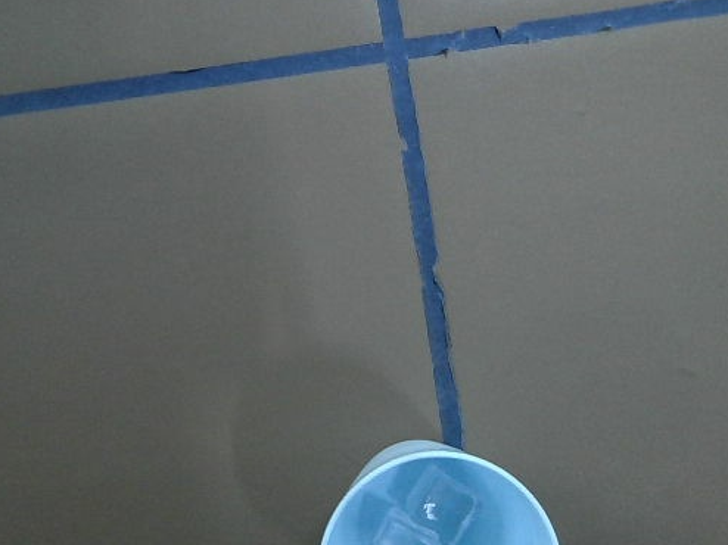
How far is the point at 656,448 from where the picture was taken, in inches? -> 12 inches
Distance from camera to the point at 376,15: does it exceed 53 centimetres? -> No
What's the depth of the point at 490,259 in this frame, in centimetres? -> 31 centimetres
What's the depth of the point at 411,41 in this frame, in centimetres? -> 31 centimetres
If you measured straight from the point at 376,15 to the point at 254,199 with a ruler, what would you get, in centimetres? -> 10 centimetres
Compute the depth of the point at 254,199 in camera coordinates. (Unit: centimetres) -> 31 centimetres
